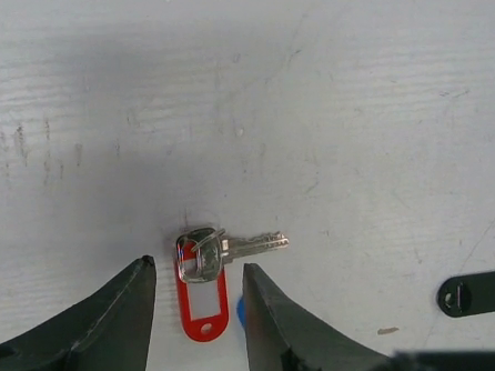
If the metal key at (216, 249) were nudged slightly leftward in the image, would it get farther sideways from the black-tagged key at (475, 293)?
yes
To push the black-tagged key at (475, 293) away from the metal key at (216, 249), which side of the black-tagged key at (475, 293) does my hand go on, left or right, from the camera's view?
left
